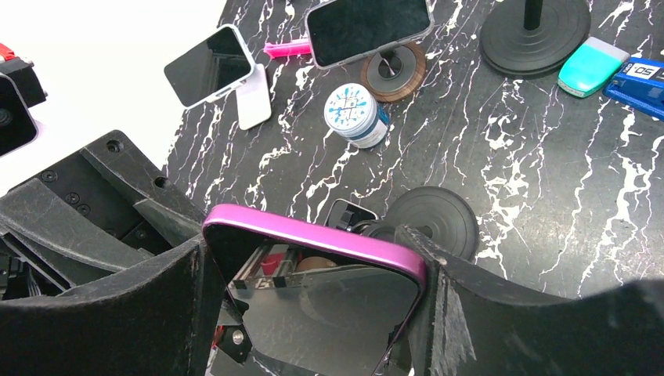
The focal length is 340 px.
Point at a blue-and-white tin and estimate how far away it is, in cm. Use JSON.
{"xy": [356, 115], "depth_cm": 41.0}
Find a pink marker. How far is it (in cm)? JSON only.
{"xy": [286, 48], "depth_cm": 55.3}
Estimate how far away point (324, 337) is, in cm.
14.2
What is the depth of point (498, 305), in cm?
6.1
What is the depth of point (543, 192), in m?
0.365
